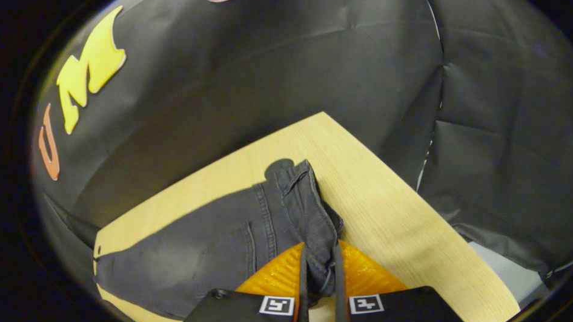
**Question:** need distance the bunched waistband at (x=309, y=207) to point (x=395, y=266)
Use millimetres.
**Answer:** I get 104 mm.

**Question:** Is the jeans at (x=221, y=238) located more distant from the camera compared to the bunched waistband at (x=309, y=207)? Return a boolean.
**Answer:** True

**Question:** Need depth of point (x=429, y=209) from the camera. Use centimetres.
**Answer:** The camera is 15.2 cm from point (x=429, y=209).

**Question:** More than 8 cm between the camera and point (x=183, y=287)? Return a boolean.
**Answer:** True

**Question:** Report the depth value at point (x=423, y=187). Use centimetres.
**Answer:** It's roughly 67.2 cm from the lens.

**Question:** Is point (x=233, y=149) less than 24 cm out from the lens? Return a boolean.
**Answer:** False

